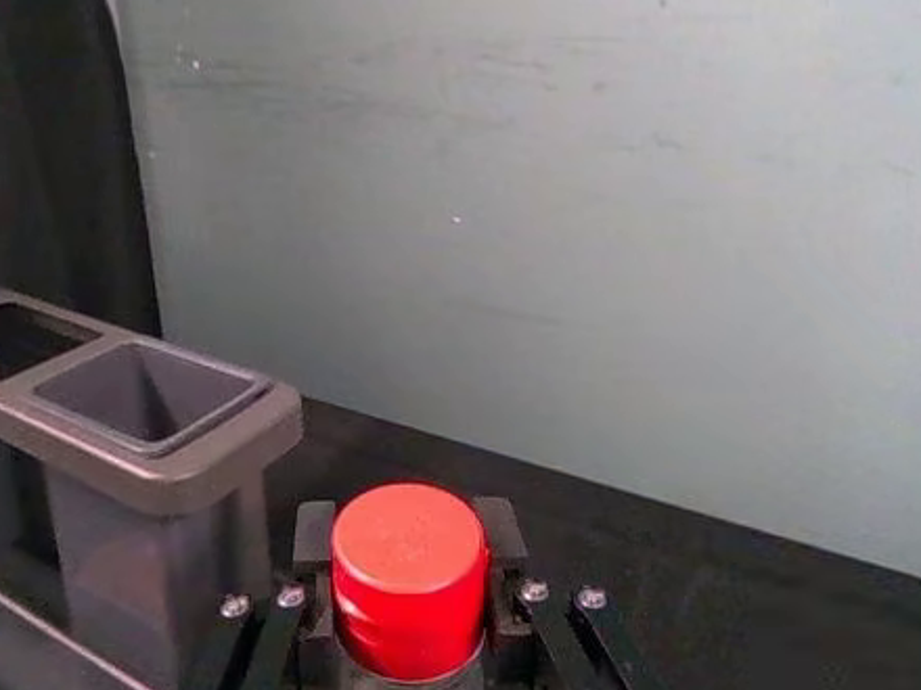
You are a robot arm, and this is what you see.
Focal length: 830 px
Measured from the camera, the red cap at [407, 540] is 5.4 in away.
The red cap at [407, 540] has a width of 1.0 in.
